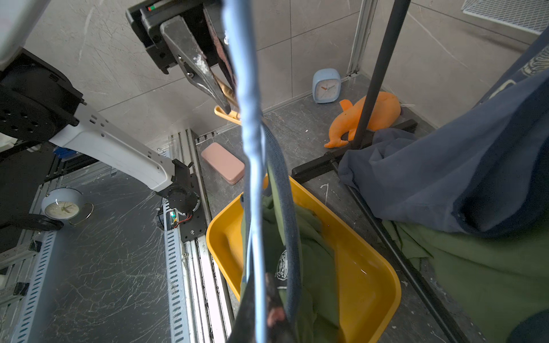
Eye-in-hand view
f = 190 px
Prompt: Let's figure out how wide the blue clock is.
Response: 3.8 in.

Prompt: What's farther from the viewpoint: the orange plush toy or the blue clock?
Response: The blue clock.

